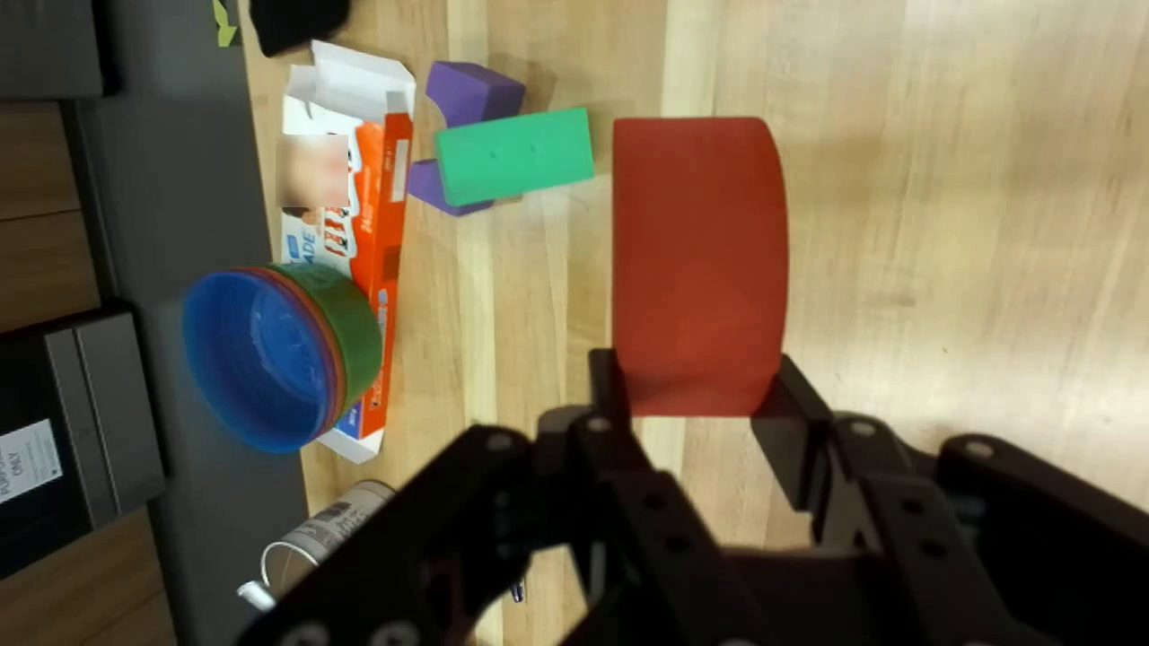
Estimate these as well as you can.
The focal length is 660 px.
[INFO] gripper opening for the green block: 1.4 in
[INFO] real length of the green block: 2.9 in
